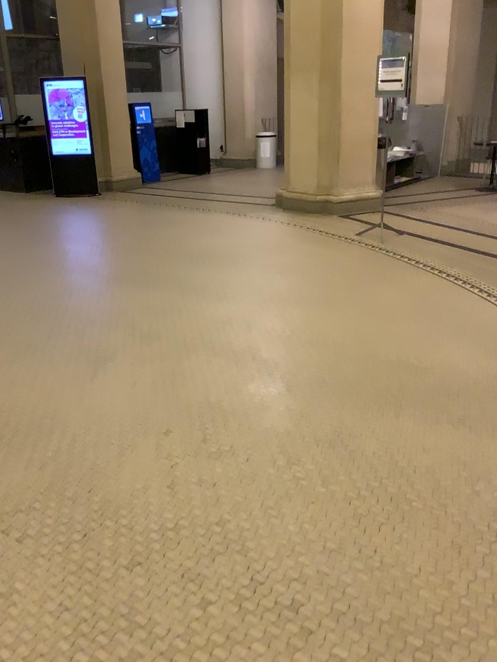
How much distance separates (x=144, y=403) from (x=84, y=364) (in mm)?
684

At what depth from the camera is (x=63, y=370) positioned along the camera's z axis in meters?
3.73

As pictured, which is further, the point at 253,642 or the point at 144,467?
the point at 144,467

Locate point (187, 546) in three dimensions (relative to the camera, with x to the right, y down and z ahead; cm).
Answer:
(-22, 76, 225)

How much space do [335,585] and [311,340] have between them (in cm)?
216

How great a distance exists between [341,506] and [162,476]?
0.75m

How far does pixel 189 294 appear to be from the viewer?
197 inches

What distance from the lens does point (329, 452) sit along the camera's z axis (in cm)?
283

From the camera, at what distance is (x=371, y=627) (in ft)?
6.18

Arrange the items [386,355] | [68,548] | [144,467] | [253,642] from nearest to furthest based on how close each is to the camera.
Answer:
[253,642] < [68,548] < [144,467] < [386,355]

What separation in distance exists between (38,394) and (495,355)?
2606 mm

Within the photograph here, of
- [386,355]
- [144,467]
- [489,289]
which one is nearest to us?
[144,467]

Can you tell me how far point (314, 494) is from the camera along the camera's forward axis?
99.4 inches

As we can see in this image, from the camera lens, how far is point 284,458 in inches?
110

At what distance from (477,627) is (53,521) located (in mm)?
1493

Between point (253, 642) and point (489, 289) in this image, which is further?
point (489, 289)

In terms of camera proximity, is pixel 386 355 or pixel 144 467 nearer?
pixel 144 467

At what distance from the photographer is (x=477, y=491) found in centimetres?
253

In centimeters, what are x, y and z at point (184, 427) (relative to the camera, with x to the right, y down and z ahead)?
(-31, 47, 308)

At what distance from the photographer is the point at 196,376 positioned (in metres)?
3.62

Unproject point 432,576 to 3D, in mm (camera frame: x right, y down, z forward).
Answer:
(596, 796, 2083)

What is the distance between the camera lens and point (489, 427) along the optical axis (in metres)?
3.00

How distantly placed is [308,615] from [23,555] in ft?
3.29
